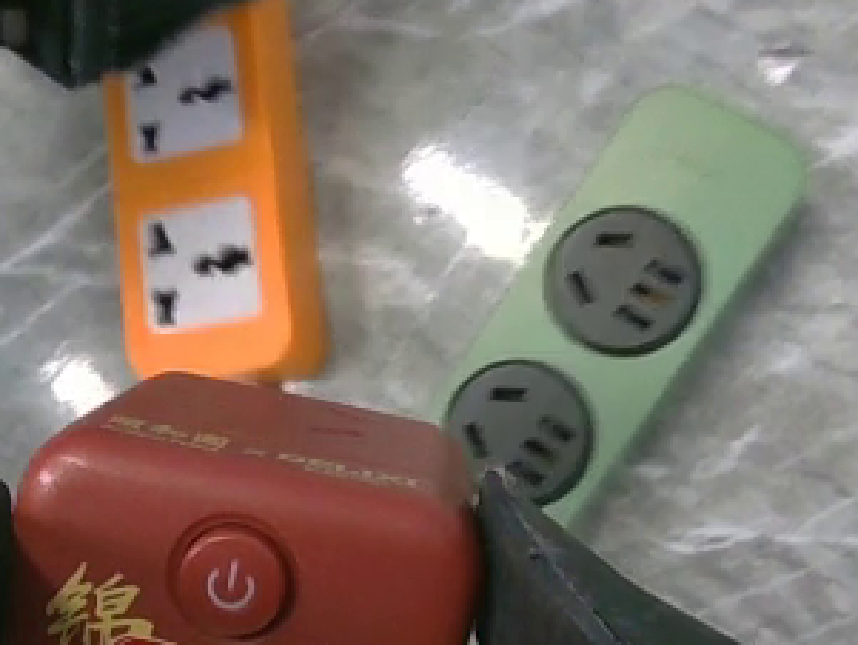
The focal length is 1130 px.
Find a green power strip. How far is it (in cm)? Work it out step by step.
Location: (691, 195)
Edges: (543, 240), (699, 350)
Size in the image = sqrt((699 - 543)**2 + (350 - 240)**2) = 191 px
Real size ~ 4.6 cm
Distance = focal length * real size / size in the image = 1130 * 4.6 / 191 = 27.2 cm
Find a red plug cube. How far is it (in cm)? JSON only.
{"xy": [240, 615], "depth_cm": 12.6}
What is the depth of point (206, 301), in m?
0.309
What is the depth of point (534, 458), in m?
0.272
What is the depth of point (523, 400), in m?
0.274
